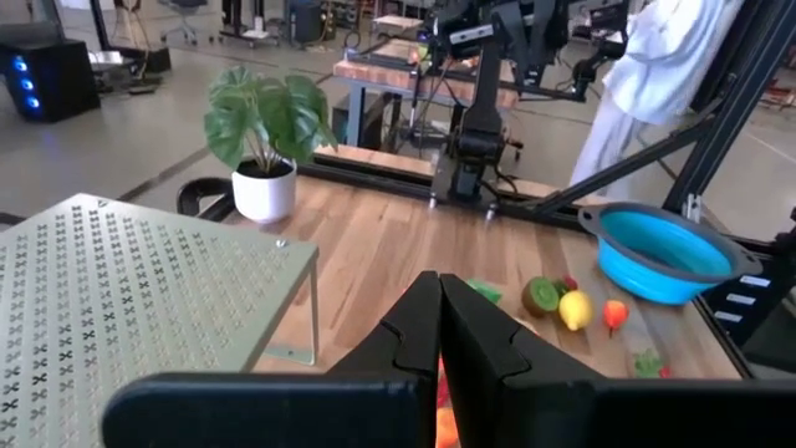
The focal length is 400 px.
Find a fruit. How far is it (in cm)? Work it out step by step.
Position in the image: (573, 305)
Opposite edges: (567, 293), (584, 326)
Size in the image = √((584 - 567)² + (326 - 293)²) = 37 px
Actual size ≈ 4.5 cm
Distance = focal length × actual size / size in the image = 400 × 4.5 / 37 = 48.6 cm
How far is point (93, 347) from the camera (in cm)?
23.2
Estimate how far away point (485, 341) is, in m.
0.068
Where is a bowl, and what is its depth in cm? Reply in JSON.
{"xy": [673, 274], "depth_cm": 54.3}
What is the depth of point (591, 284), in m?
0.612
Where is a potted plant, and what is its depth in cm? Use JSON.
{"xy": [266, 118], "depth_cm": 50.0}
